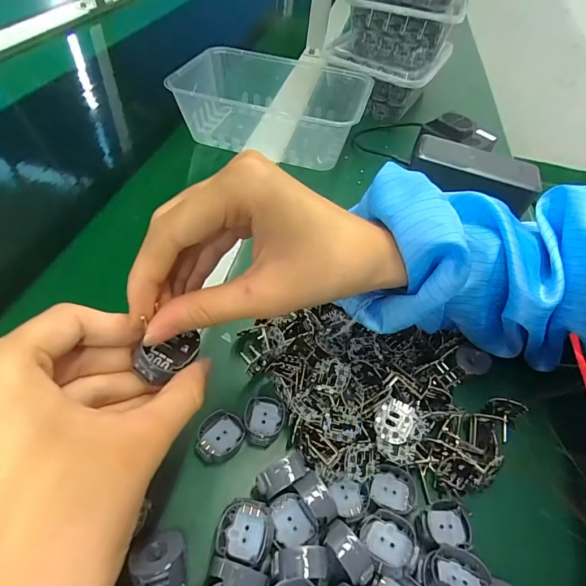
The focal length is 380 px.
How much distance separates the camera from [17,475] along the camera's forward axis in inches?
4.03

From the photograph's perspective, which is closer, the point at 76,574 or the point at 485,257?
the point at 76,574

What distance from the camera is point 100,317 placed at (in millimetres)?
155

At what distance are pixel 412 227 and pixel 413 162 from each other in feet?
0.85

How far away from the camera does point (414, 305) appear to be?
0.610 ft

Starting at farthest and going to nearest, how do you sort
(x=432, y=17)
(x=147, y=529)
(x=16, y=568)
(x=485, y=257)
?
1. (x=432, y=17)
2. (x=485, y=257)
3. (x=147, y=529)
4. (x=16, y=568)

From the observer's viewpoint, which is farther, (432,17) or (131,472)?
(432,17)

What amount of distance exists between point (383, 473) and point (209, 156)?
0.40 metres

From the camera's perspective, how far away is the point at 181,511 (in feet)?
0.68

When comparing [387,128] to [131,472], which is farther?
[387,128]

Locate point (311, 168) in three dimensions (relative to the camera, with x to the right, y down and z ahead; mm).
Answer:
(22, -146, 439)

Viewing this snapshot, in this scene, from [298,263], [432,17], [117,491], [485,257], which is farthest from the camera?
[432,17]

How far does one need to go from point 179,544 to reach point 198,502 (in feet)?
0.09

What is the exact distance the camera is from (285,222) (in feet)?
0.50

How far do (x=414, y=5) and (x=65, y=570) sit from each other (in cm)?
58.6

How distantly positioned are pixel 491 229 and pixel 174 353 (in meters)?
0.20

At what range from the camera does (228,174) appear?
145 mm

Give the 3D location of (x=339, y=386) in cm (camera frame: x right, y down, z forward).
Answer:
(2.7, 5.5, 22.1)

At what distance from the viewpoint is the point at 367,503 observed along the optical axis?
0.21 meters

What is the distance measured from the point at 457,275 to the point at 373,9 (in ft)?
1.50

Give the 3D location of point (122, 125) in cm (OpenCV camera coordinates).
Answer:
(-40.5, -39.9, 89.4)

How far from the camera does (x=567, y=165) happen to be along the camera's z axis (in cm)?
200.7

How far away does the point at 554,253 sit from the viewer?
0.24m
